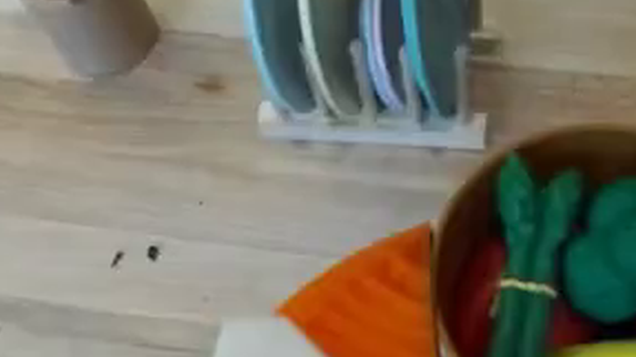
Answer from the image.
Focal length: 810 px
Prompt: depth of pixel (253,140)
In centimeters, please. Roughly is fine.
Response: roughly 48cm

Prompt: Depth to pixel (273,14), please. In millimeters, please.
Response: roughly 392mm

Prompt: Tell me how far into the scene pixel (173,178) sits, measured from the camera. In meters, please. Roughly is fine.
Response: roughly 0.47m

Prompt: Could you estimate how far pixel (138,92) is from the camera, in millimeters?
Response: roughly 511mm

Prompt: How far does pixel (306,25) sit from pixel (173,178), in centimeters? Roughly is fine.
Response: roughly 14cm

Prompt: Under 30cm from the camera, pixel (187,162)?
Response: no

